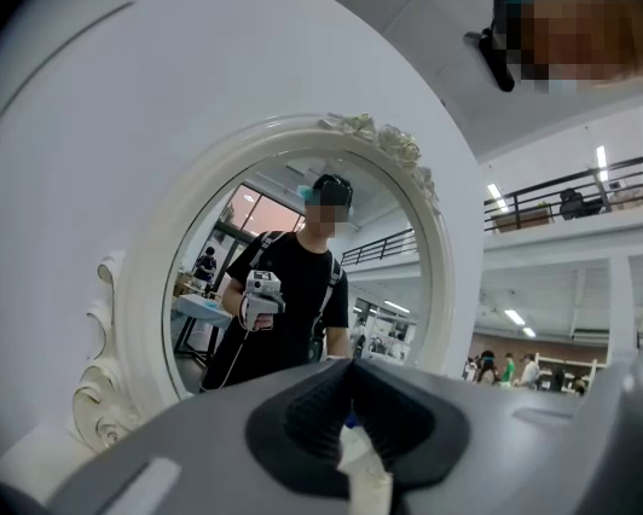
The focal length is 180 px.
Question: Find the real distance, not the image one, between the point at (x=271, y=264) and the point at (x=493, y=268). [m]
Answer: Close to 2.79 metres.

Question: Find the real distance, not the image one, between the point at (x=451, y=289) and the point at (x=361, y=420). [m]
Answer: Close to 0.35 metres.

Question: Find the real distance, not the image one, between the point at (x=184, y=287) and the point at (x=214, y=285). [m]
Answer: Close to 0.73 metres.

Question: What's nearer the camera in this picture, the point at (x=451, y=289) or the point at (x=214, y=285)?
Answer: That's the point at (x=451, y=289).

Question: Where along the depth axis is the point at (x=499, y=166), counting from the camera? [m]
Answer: Somewhere near 3.03 metres.

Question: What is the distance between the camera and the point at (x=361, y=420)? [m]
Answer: Approximately 0.09 metres.

